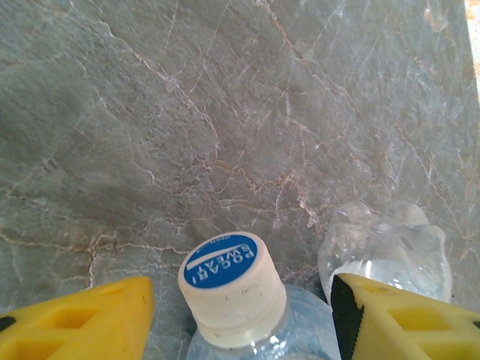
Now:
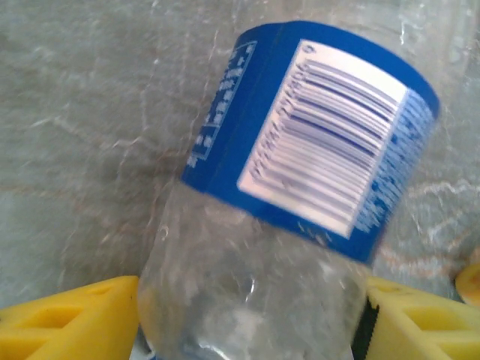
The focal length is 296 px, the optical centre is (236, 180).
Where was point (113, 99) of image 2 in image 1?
[160, 350]
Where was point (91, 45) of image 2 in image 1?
[156, 311]
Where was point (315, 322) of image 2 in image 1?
out of view
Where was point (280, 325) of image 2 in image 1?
out of view
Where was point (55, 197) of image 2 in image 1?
out of view
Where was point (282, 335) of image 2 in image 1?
out of view
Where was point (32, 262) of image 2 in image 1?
out of view
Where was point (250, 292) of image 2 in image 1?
out of view
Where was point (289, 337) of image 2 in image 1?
out of view
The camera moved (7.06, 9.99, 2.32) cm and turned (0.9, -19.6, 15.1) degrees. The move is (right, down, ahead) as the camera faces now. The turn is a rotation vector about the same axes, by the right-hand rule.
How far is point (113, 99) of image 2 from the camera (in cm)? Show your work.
Same point in image 1: (160, 350)
Lens distortion: small
Corrected for the turn = (160, 350) rotated by (-0.9, 19.6, -15.1) degrees = (309, 356)
Disparity in y = 356 - 99 = 257 px
Pixels from centre = 356 - 180 = 176 px
Depth = (focal length * move down - pixels from centre * move ahead) / disparity = (296 * 9.99 - 176 * 2.32) / 257 = (2957.04 - 408.32) / 257 = 2548.72 / 257 = 9.9 cm
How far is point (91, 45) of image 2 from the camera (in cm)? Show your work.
Same point in image 1: (156, 311)
Lens distortion: small
Corrected for the turn = (156, 311) rotated by (-0.9, 19.6, -15.1) degrees = (295, 318)
Disparity in y = 318 - 45 = 273 px
Pixels from centre = 318 - 180 = 138 px
Depth = (focal length * move down - pixels from centre * move ahead) / disparity = (296 * 9.99 - 138 * 2.32) / 273 = (2957.04 - 320.16) / 273 = 2636.88 / 273 = 9.7 cm
